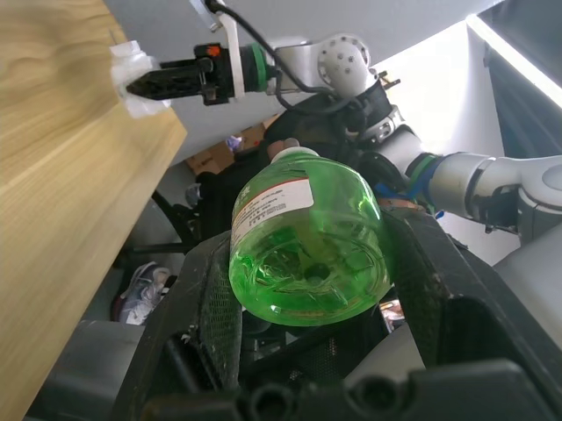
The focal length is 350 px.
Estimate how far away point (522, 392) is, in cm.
5.1
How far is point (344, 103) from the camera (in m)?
0.407
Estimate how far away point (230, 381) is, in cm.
7.3
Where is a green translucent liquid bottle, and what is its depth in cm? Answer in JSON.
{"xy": [309, 263], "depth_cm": 8.8}
